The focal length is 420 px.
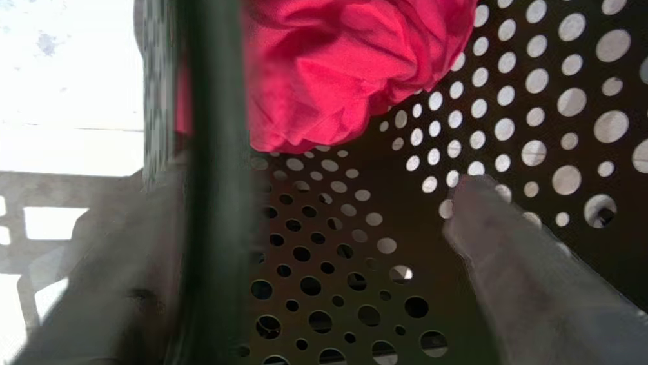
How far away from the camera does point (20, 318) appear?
54.3cm

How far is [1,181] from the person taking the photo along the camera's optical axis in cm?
43.1

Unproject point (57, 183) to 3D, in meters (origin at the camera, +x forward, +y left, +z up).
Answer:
(0.458, 0.307, -0.001)

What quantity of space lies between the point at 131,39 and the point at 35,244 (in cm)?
28.4

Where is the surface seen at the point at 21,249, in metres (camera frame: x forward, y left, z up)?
(0.484, 0.374, -0.083)

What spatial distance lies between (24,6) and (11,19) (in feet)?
0.055

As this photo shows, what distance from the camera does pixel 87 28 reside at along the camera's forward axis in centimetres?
39.0

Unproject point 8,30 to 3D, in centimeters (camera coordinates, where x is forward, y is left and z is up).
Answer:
(36.3, 28.6, 13.8)

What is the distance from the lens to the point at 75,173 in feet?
1.509

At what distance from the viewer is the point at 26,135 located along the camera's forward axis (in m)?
0.417

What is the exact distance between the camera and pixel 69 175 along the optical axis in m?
0.458

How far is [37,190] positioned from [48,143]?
64 mm

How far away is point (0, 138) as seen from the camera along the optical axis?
408 millimetres

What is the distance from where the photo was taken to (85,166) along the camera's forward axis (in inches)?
18.16

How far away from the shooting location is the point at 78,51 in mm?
396
